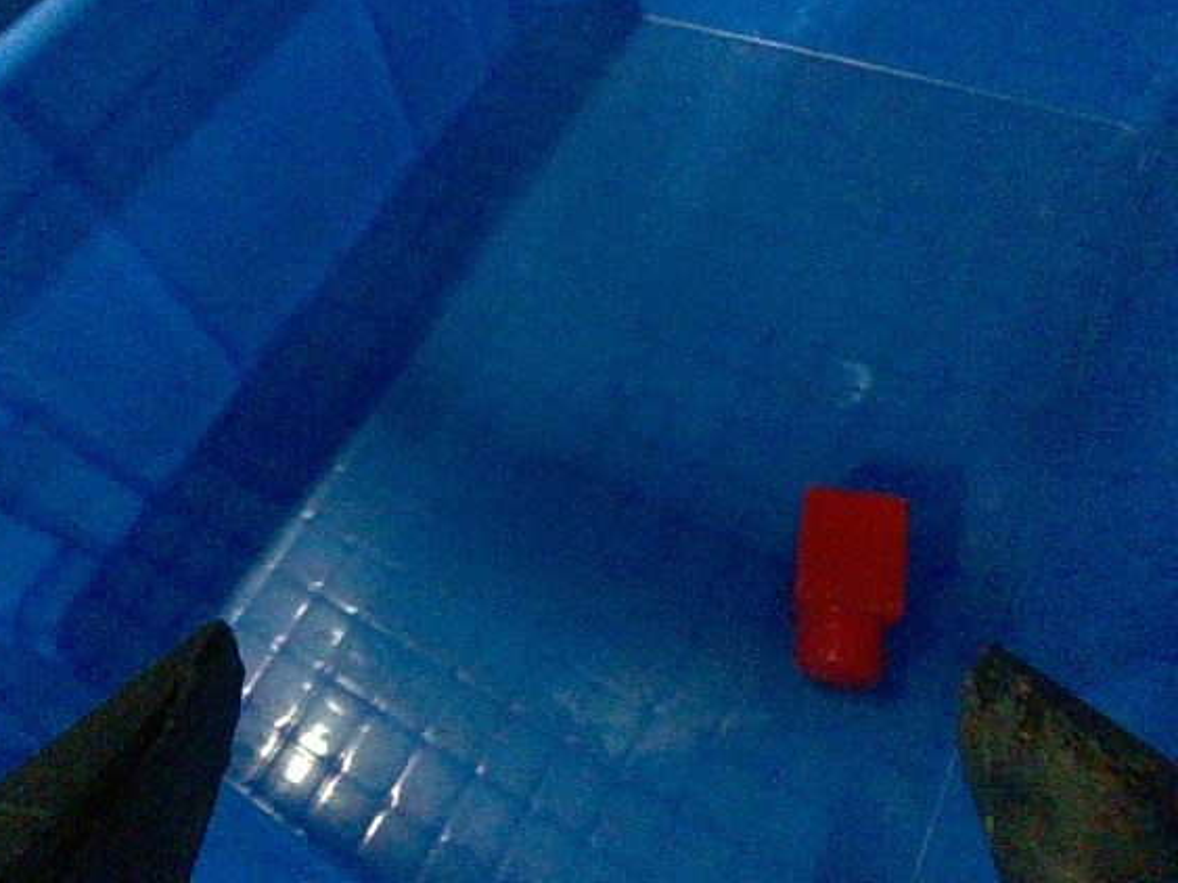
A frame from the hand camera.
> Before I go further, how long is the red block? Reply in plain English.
Around 6.1 centimeters long.
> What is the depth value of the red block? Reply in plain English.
25.7 centimeters or so.
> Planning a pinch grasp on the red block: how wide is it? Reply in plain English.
About 3.2 centimeters across.
